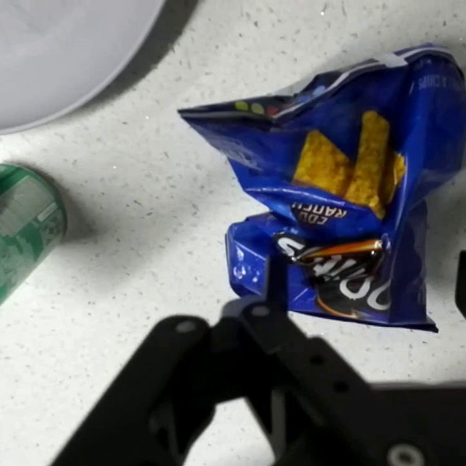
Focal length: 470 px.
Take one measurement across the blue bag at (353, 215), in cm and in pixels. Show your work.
Real size ≈ 11.1 cm
Endpoints: (316, 76), (384, 325)
Apparent size = √((384 - 316)² + (325 - 76)²) = 258 px
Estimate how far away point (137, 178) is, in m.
0.256
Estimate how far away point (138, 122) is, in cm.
23.9
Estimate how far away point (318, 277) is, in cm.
20.6
